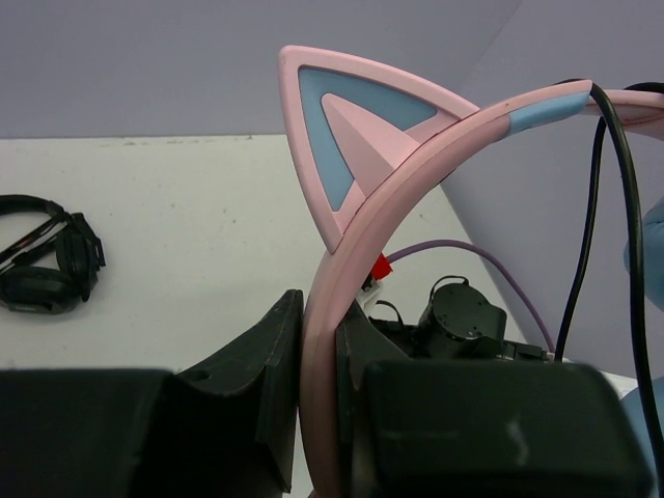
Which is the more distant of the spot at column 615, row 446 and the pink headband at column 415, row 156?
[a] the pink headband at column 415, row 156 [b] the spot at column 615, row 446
a
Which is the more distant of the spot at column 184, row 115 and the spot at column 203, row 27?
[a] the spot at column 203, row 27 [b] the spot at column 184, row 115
b
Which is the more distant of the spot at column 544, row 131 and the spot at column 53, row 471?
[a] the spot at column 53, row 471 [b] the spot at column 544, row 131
b
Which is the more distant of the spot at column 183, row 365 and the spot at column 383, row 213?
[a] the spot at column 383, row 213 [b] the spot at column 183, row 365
b
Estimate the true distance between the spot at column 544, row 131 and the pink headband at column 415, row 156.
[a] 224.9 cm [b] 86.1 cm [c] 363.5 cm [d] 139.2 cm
b
